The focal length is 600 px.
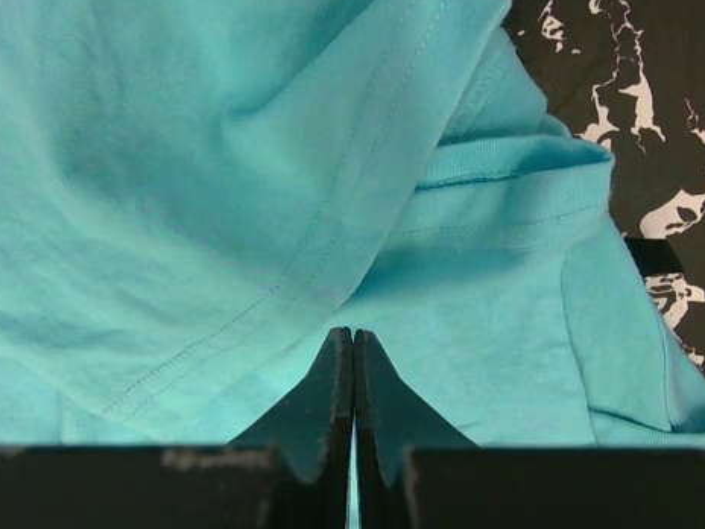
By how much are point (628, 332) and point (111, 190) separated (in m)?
0.159

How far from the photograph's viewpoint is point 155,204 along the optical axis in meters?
0.153

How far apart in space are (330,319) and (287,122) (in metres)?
0.059

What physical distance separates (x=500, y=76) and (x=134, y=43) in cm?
9.0

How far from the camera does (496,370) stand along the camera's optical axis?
197mm

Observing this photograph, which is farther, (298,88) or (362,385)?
(298,88)

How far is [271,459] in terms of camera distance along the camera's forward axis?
3.6 centimetres

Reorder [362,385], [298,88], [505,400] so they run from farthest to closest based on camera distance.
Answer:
[505,400]
[298,88]
[362,385]

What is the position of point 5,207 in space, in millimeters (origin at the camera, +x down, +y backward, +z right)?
(-15, -153, -89)

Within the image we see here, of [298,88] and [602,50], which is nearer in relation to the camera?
[298,88]

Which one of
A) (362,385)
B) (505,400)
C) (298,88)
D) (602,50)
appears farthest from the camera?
(505,400)

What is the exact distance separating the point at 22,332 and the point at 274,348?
0.071 m

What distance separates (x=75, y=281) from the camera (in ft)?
0.528

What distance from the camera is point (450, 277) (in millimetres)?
169

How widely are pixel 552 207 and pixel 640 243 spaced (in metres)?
0.062

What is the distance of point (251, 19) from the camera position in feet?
0.468

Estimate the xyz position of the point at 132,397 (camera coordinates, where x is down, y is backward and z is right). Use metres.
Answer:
(0.040, -0.179, -0.066)

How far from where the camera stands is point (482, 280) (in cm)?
16.7

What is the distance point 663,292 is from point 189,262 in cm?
15.7

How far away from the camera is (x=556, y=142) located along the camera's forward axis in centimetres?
15.2

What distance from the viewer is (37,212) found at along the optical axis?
153 millimetres

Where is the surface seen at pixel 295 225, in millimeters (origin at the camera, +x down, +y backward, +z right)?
(-10, -161, -15)
